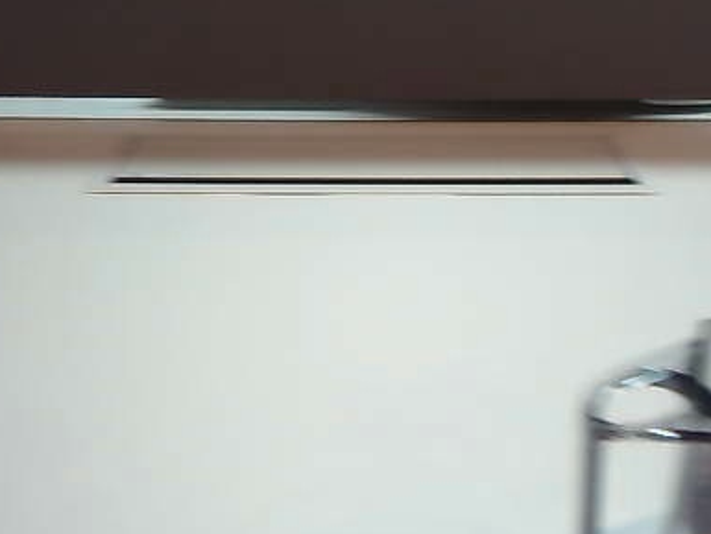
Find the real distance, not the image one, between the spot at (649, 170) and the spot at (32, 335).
Approx. 44.5 centimeters
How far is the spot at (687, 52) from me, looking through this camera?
Approx. 68.4 centimeters
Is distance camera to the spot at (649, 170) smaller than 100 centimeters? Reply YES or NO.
YES
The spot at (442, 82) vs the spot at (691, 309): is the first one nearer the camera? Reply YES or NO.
NO
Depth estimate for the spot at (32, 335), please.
Approx. 43.7 centimeters
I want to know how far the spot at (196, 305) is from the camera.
Approx. 46.0 centimeters
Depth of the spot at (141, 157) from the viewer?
Approx. 65.8 centimeters
